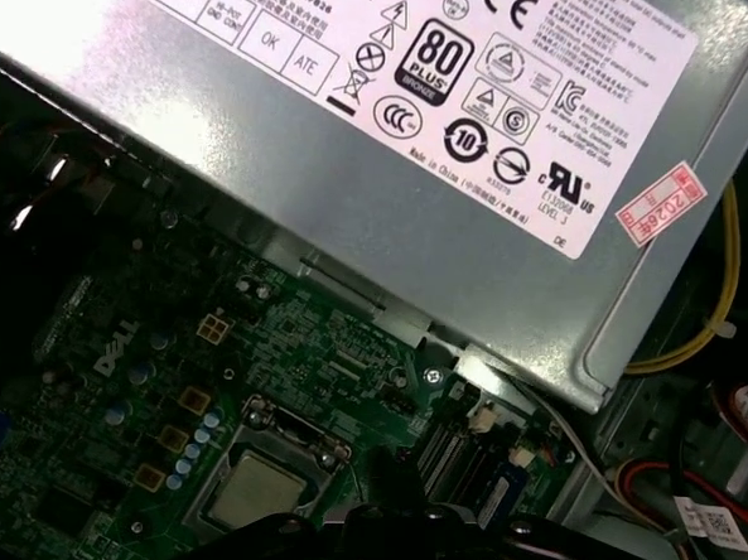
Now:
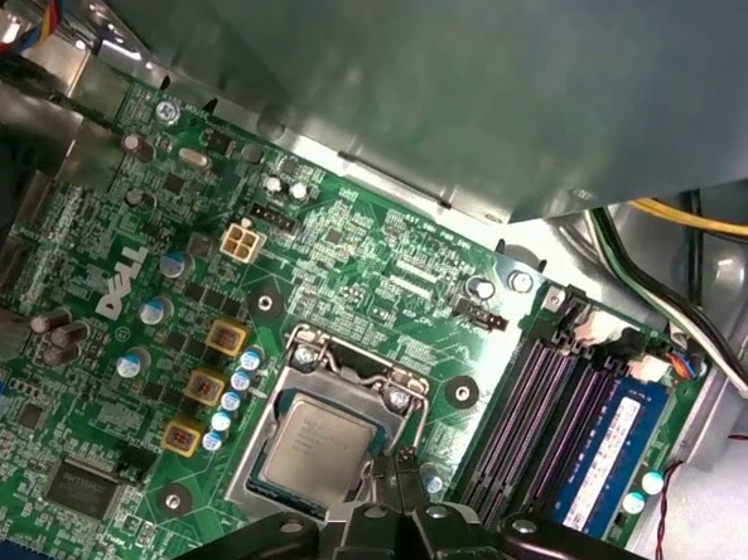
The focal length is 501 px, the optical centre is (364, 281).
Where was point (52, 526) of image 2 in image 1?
[35, 539]
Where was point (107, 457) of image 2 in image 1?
[88, 486]
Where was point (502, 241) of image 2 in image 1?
[424, 339]
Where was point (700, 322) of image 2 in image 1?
[572, 422]
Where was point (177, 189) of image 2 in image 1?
[169, 278]
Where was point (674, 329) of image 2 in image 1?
[552, 424]
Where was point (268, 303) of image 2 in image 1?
[231, 374]
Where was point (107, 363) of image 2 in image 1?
[98, 410]
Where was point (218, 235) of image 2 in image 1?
[197, 319]
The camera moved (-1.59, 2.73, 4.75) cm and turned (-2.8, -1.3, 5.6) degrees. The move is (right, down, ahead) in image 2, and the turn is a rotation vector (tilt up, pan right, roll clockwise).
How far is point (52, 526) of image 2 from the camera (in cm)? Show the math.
Match in image 1: (35, 539)
Lens distortion: small
Corrected for the turn = (35, 539) rotated by (2.8, 1.3, -5.6) degrees = (83, 534)
Parallax in x = 83 - 52 = 31 px
Pixels from centre = 83 - 364 = -281 px
Depth = (focal length · move right - pixels from centre · move ahead) / parallax = (501 · (-1.59) - (-281) · 4.75) / 31 = (-796.59 - (-1334.75)) / 31 = 538.16 / 31 = 17.4 cm
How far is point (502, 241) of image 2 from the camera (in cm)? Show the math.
Match in image 1: (424, 339)
Lens distortion: small
Corrected for the turn = (424, 339) rotated by (2.8, 1.3, -5.6) degrees = (439, 308)
Parallax in y = 308 - 241 = 67 px
Pixels from centre = 308 - 281 = 27 px
Depth = (focal length · move down - pixels from centre · move ahead) / parallax = (501 · 2.73 - 27 · 4.75) / 67 = (1367.73 - 128.25) / 67 = 1239.48 / 67 = 18.5 cm
